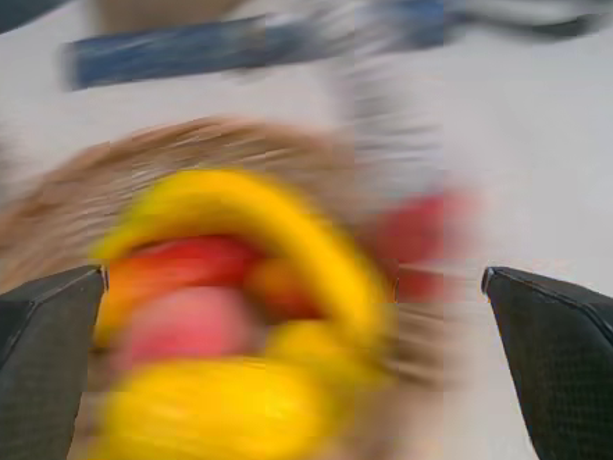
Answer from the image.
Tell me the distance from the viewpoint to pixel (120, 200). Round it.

11 inches.

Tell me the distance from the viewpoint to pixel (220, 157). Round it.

11 inches.

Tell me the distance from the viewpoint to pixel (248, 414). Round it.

6 inches.

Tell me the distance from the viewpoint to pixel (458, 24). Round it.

21 inches.

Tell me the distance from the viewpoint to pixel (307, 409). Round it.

7 inches.

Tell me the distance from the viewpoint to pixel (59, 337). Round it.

3 inches.

